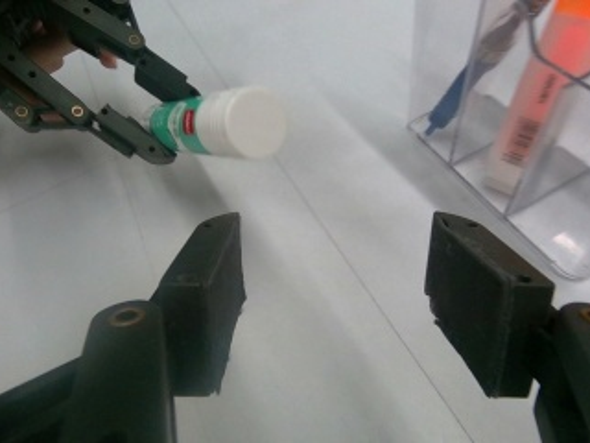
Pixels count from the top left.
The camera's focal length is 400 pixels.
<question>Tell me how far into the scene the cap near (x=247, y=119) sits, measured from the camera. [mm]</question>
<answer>144 mm</answer>
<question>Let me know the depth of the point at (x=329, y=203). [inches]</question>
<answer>8.8 in</answer>
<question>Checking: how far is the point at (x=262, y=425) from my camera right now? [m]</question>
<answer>0.166 m</answer>
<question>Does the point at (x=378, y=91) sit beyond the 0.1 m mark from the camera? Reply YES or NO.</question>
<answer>YES</answer>
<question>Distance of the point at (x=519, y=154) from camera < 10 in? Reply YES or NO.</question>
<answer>YES</answer>
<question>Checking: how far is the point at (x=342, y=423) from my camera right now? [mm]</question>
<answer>161 mm</answer>
